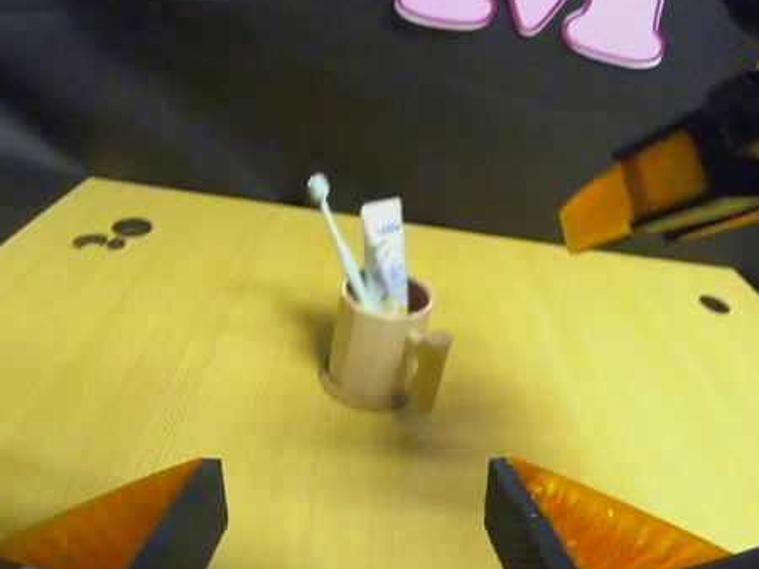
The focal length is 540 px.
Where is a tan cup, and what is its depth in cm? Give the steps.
Location: (383, 368)
Edges: (334, 330), (445, 357)
Span in the image = sqrt((445 - 334)^2 + (357 - 330)^2) = 114 px
Real span ≈ 9.5 cm
Distance = focal length * real span / span in the image = 540 * 9.5 / 114 = 45.0 cm
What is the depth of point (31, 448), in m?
0.320
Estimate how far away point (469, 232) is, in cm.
79.1
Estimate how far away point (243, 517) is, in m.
0.314
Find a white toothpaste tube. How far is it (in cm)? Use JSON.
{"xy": [383, 213], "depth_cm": 43.8}
